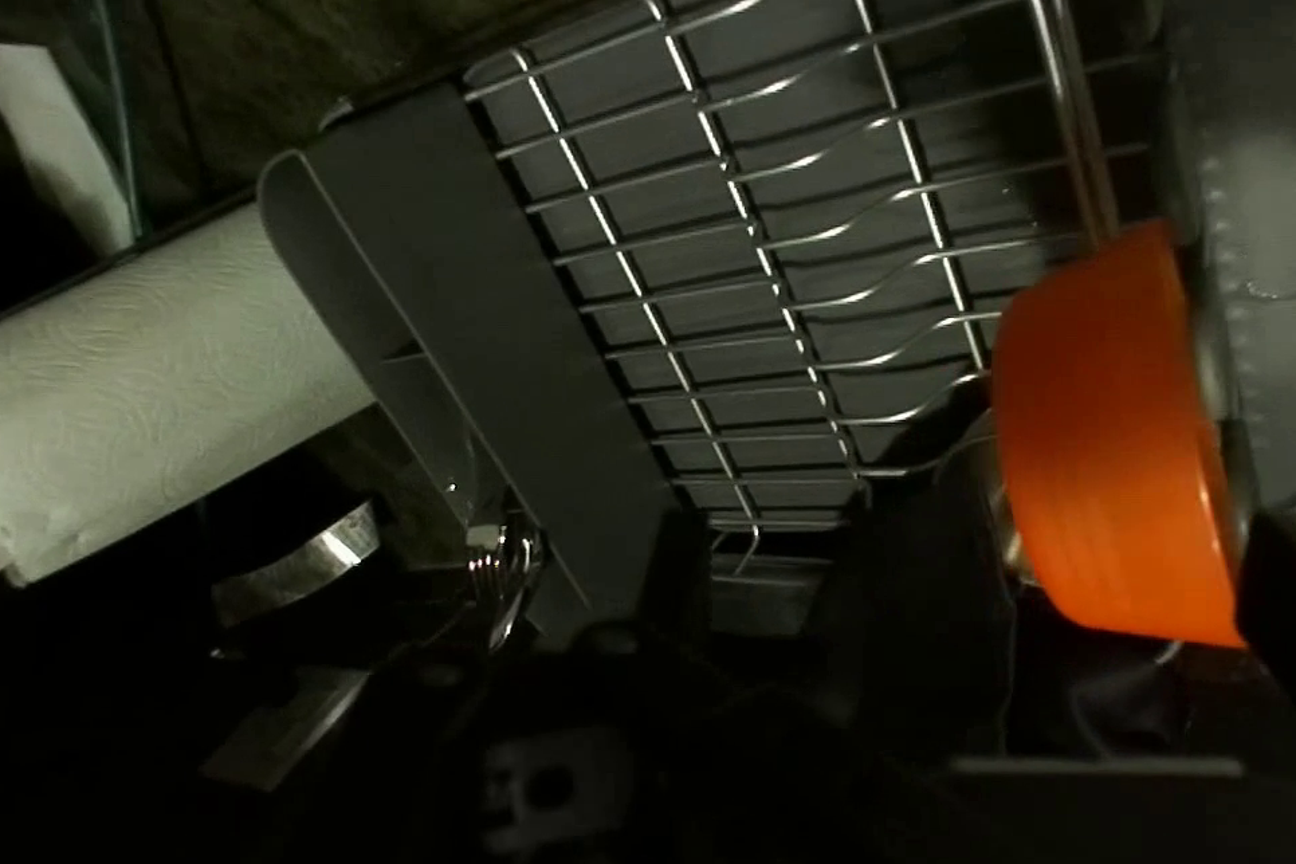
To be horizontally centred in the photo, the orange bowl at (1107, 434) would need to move left.
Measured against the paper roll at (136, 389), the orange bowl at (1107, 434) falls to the right in the image.
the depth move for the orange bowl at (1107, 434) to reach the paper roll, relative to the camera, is farther
